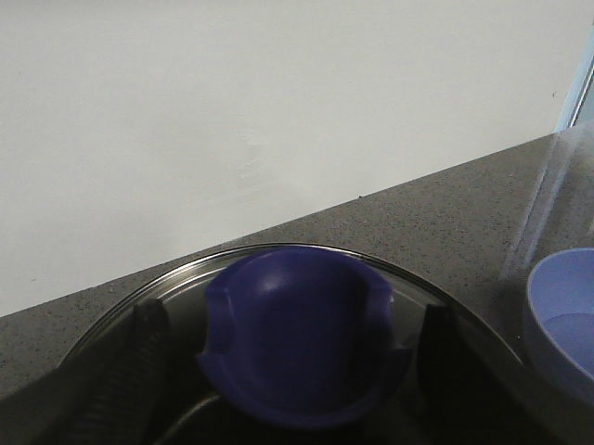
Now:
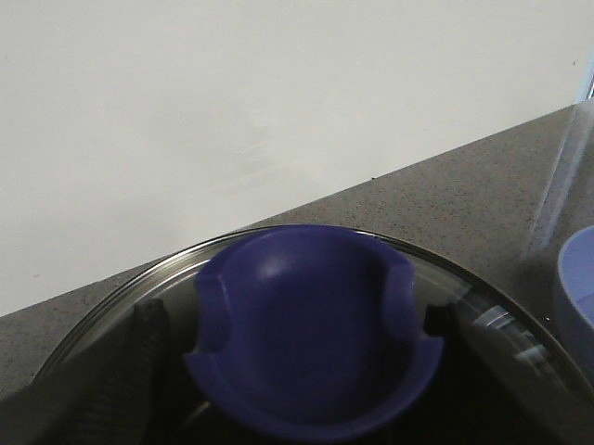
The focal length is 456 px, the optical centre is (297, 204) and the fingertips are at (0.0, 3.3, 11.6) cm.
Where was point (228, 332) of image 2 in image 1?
[233, 337]
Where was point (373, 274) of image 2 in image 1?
[357, 293]
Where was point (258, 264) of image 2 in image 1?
[258, 280]
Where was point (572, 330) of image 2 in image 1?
[537, 348]
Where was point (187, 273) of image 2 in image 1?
[190, 283]
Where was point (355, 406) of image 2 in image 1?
[334, 399]
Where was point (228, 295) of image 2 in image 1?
[233, 306]
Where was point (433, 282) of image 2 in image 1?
[408, 298]
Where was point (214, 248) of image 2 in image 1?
[215, 263]
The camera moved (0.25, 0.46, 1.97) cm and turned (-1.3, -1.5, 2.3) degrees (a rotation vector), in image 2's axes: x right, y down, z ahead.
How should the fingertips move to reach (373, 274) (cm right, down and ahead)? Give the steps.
Same point in image 1: (357, 293)
Lens distortion: small
Corrected for the turn = (357, 293) rotated by (1.3, 1.5, -2.3) degrees = (372, 280)
Disparity in y = 280 − 274 = 6 px, too small to triangulate
Depth by eye ≈ 11.9 cm
Right of the camera = (x − centre x) × depth ÷ focal length = (373 − 297) × 11.9 ÷ 456 = 2.0 cm
Down from the camera = (y − centre y) × depth ÷ focal length = (274 − 204) × 11.9 ÷ 456 = 1.8 cm
Offset = (right, down, depth) − fingertips = (2.0, 1.8, 11.9) − (0.0, 3.3, 11.6) = (2.0, -1.5, 0.3) cm
Would closing now pinch that exact spot? maybe
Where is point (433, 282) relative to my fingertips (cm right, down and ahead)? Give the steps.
Same point in image 1: (408, 298)
Lens distortion: small
Corrected for the turn = (408, 298) rotated by (1.3, 1.5, -2.3) degrees = (424, 283)
Disparity in x = 424 − 433 = -9 px, too small to triangulate
Depth by eye ≈ 18.0 cm
Right of the camera = (x − centre x) × depth ÷ focal length = (433 − 297) × 18.0 ÷ 456 = 5.4 cm
Down from the camera = (y − centre y) × depth ÷ focal length = (282 − 204) × 18.0 ÷ 456 = 3.1 cm
Offset = (right, down, depth) − fingertips = (5.4, 3.1, 18.0) − (0.0, 3.3, 11.6) = (5.4, -0.2, 6.4) cm
Would closing now pinch that exact spot? no
